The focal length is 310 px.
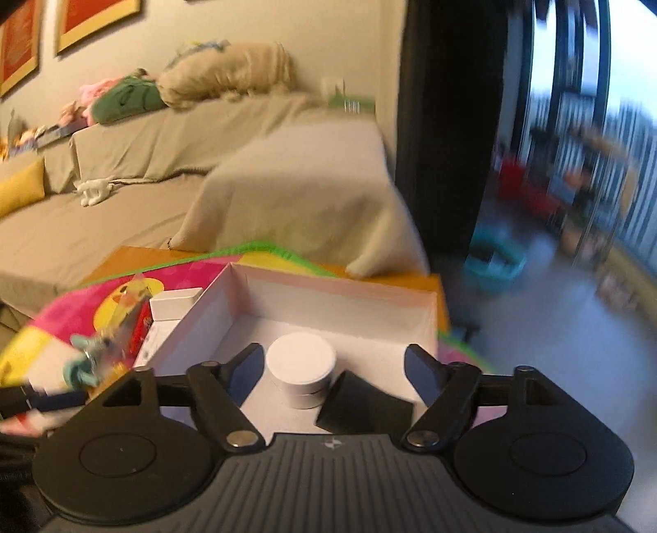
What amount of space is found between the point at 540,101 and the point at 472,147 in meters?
2.615

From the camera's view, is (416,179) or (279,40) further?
(279,40)

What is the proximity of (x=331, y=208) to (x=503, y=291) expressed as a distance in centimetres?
122.6

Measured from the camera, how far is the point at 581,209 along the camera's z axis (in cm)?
163.2

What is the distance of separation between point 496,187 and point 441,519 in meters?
3.045

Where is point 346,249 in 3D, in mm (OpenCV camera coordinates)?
(18, -37, 406)

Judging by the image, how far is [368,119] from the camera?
29.61 inches

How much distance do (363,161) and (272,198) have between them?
0.431ft

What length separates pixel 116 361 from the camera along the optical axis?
231mm

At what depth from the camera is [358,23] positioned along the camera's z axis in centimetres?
83.6

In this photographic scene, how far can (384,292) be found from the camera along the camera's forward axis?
10.34 inches

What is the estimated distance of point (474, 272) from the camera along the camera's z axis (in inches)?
44.55

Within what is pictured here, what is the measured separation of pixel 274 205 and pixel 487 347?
0.977 metres

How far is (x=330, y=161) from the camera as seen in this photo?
1.270 ft

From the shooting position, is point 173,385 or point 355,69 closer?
point 173,385

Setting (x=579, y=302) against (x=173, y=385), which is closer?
(x=173, y=385)

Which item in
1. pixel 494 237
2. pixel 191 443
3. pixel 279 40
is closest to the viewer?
pixel 191 443

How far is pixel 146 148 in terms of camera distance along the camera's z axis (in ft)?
3.032

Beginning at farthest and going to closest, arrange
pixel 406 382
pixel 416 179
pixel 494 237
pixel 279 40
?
pixel 494 237 → pixel 279 40 → pixel 416 179 → pixel 406 382

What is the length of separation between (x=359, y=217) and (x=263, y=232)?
0.436ft

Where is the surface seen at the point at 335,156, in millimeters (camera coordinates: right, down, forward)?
(3, -172, 411)

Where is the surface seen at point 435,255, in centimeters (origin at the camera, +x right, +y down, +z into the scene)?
(36.7, -7.8, 105.4)

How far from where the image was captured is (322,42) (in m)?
0.888
